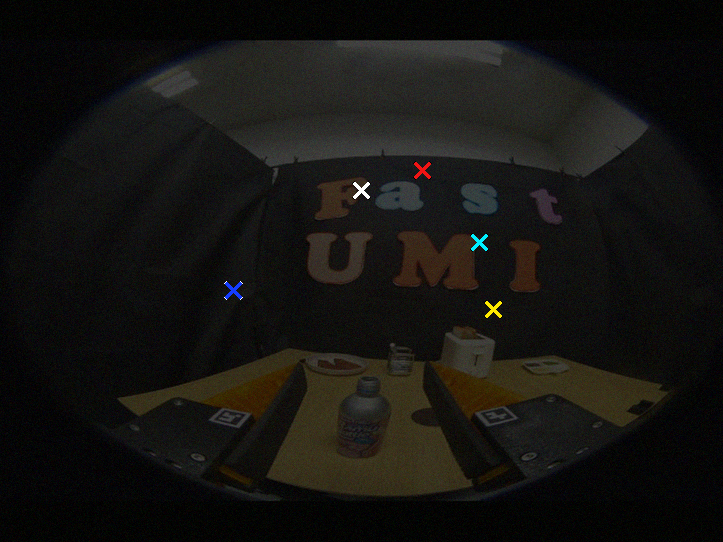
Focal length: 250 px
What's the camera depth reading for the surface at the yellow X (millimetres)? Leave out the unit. 884
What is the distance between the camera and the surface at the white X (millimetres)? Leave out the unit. 1066
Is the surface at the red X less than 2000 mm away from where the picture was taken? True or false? true
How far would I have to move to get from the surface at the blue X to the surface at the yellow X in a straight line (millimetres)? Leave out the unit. 1130
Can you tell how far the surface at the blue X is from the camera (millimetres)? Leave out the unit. 1014
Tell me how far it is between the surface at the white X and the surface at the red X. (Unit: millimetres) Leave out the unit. 301
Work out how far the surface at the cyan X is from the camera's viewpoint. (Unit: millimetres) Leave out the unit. 933
